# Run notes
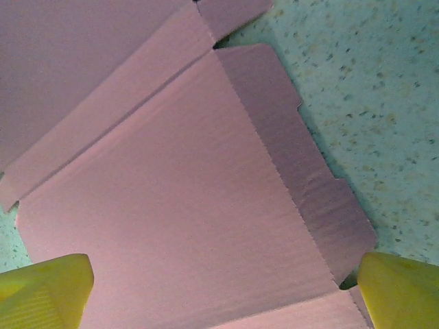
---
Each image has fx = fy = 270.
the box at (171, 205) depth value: 161 millimeters.
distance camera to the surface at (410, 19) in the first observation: 110 millimeters.
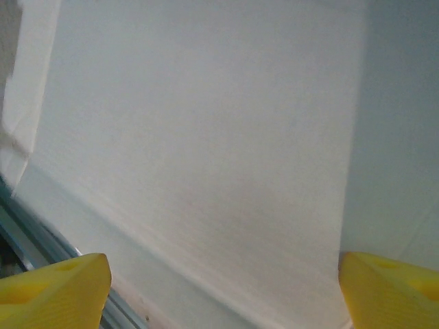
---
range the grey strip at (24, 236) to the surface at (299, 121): 239 millimeters.
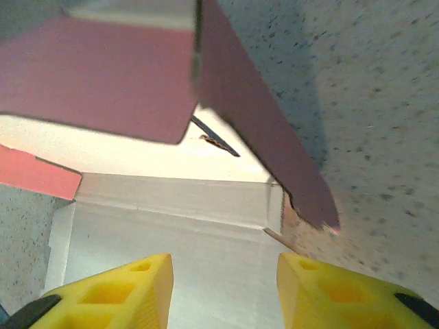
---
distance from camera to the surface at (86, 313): 58 millimeters.
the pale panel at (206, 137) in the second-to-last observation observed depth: 127 millimeters.
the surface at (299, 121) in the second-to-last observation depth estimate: 105 millimeters.
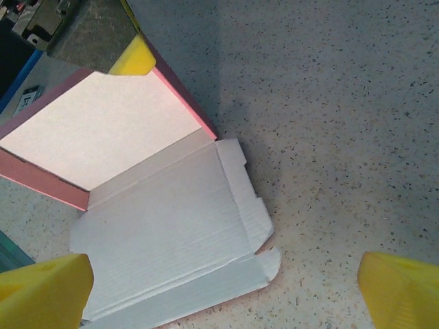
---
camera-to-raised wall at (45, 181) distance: 303 millimeters.
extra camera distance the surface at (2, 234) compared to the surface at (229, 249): 152 millimeters.
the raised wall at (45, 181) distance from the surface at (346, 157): 319 millimeters.
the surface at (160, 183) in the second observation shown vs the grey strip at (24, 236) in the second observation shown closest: The surface at (160, 183) in the second observation shown.
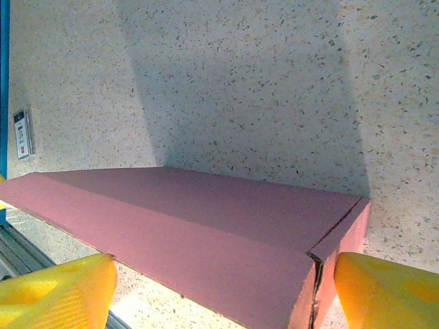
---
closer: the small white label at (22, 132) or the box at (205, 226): The box.
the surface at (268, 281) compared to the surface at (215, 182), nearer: The surface at (268, 281).
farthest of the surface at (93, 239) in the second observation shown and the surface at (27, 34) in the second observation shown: The surface at (27, 34) in the second observation shown.
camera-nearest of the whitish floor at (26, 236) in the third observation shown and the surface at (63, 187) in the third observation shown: The surface at (63, 187) in the third observation shown.
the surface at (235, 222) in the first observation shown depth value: 146 millimeters.
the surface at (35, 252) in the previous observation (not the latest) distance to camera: 353 millimeters.
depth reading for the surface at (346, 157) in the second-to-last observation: 238 millimeters.
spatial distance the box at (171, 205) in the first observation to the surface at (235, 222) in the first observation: 41 millimeters.
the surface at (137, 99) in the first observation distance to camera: 165 millimeters.
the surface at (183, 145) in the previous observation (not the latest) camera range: 321 millimeters.
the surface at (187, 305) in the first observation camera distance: 162 millimeters.
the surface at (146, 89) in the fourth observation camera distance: 259 millimeters.
